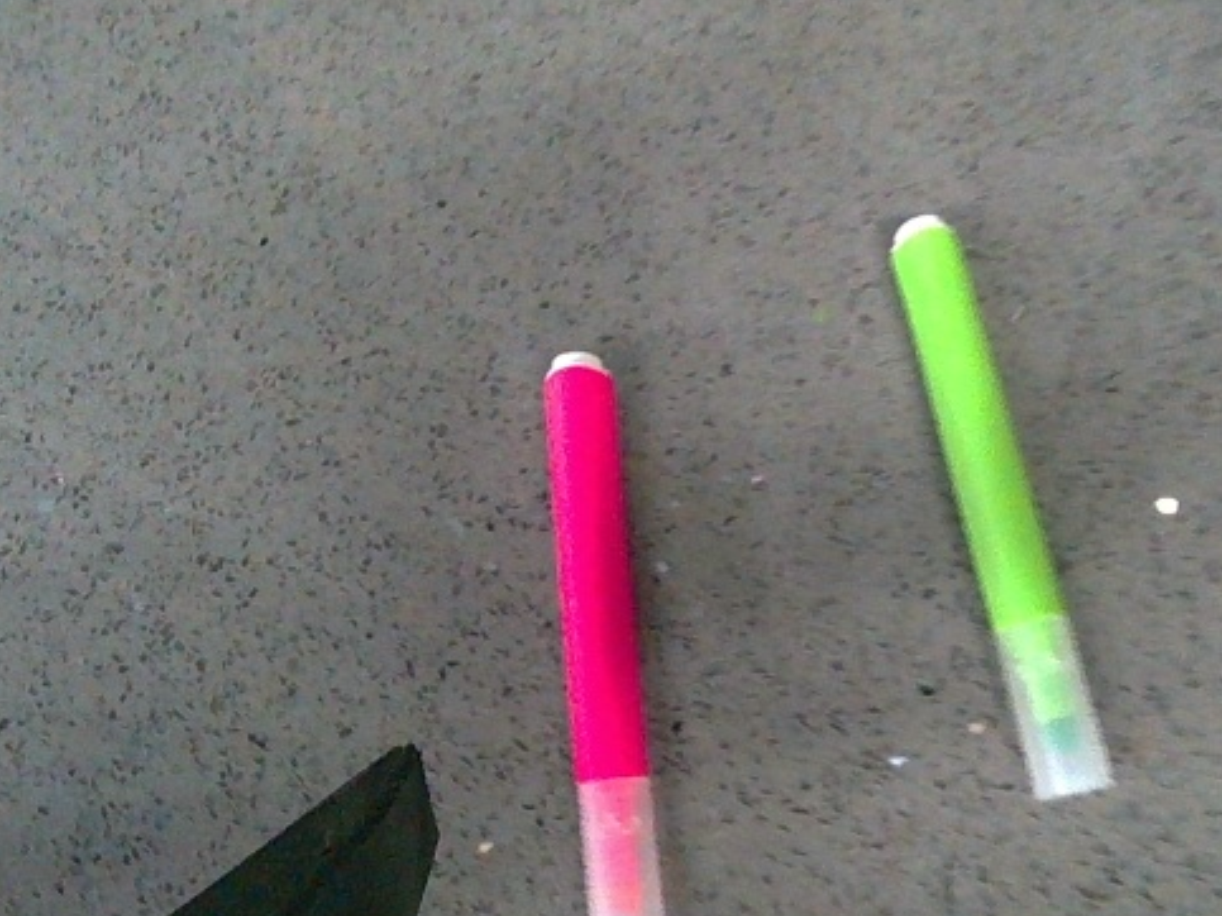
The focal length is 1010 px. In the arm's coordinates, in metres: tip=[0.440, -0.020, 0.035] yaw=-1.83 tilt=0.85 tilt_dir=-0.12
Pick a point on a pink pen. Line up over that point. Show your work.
Pink pen: pixel (580, 401)
Going straight down, the gripper lands at: (861, 832)
Gap right in the image ≈ -0.059 m
Gap up in the image ≈ 0.091 m
Image right, in the arm's axes = (cos(yaw), sin(yaw)) = (cos(-1.83), sin(-1.83)) = (-0.256, -0.967)
Image up, in the arm's axes = (-sin(yaw), cos(yaw)) = (0.967, -0.256)
Move = gap right * image right + gap up * image up = -0.059 * (-0.256, -0.967) + 0.091 * (0.967, -0.256) = (0.103, 0.034) m
Goal = tip + move = (0.440, -0.020) + (0.103, 0.034) = (0.543, 0.014) m
Distance to move = sqrt(0.103^2 + 0.034^2) = 0.108 m
Lined up before the move (within 0.02 m)? 0.108 >= 0.02, so no
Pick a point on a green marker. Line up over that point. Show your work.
Green marker: pixel (1008, 547)
Going straight down, the gripper lands at: (861, 832)
Gap right in the image ≈ 0.031 m
Gap up in the image ≈ 0.056 m
Image right, in the arm's axes = (cos(yaw), sin(yaw)) = (cos(-1.83), sin(-1.83)) = (-0.256, -0.967)
Image up, in the arm's axes = (-sin(yaw), cos(yaw)) = (0.967, -0.256)
Move = gap right * image right + gap up * image up = 0.031 * (-0.256, -0.967) + 0.056 * (0.967, -0.256) = (0.046, -0.044) m
Goal = tip + move = (0.440, -0.020) + (0.046, -0.044) = (0.486, -0.064) m
Distance to move = sqrt(0.046^2 + (-0.044)^2) = 0.064 m
Lined up before the move (within 0.02 m)? 0.064 >= 0.02, so no
